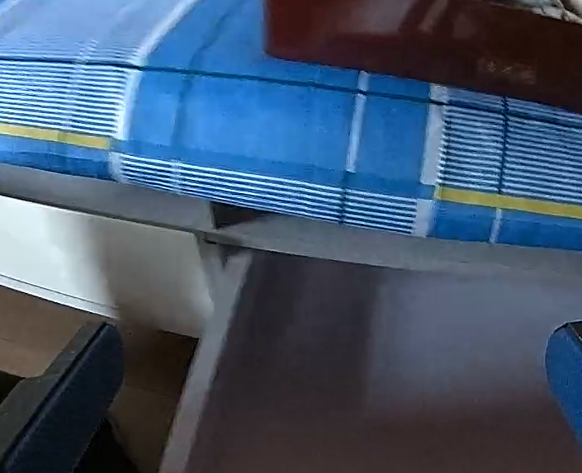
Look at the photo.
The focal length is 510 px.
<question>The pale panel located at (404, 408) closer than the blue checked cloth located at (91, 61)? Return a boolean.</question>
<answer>false</answer>
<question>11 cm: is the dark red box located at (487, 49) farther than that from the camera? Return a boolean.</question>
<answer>true</answer>
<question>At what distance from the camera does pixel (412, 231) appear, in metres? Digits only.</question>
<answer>0.294</answer>
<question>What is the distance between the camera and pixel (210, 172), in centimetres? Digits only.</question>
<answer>30.9</answer>
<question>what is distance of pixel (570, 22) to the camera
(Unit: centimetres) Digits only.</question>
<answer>22.5</answer>
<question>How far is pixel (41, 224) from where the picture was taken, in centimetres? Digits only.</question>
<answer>51.3</answer>
